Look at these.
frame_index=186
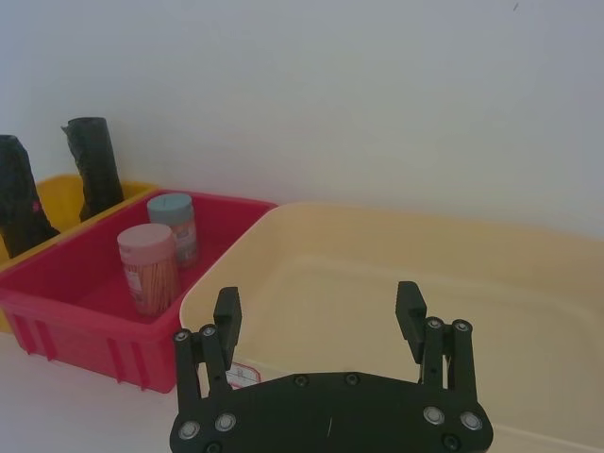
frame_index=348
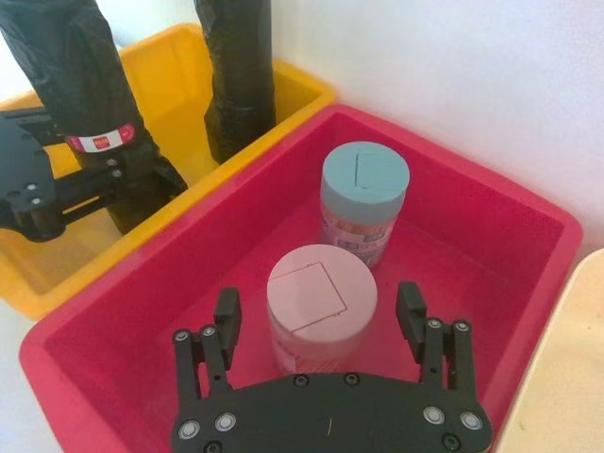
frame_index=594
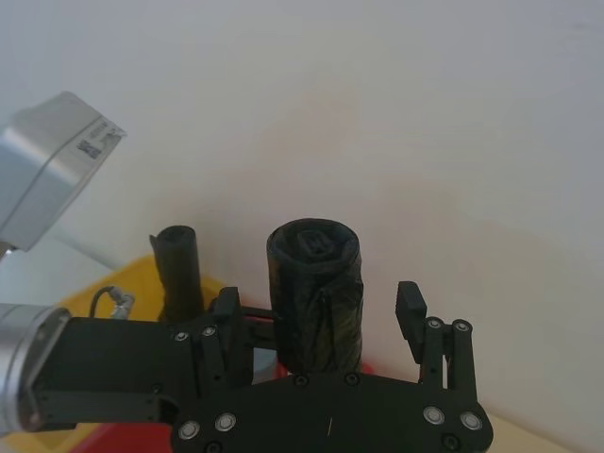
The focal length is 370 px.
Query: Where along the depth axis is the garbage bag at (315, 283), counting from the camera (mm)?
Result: 138
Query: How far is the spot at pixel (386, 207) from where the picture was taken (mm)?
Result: 319
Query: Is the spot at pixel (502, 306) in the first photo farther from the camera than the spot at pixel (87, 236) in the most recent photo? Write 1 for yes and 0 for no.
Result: 0
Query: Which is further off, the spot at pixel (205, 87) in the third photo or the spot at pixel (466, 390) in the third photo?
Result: spot at pixel (205, 87) in the third photo
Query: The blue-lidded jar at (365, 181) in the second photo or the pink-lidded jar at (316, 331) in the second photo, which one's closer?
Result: pink-lidded jar
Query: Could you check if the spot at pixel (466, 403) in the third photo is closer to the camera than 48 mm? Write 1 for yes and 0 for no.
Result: 0
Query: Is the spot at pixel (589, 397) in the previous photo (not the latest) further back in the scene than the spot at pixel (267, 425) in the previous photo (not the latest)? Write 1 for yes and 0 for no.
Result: 1
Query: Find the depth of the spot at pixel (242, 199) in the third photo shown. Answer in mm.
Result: 404
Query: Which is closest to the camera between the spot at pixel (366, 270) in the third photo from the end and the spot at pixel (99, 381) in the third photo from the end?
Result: spot at pixel (99, 381) in the third photo from the end
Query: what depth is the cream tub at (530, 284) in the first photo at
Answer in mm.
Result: 392
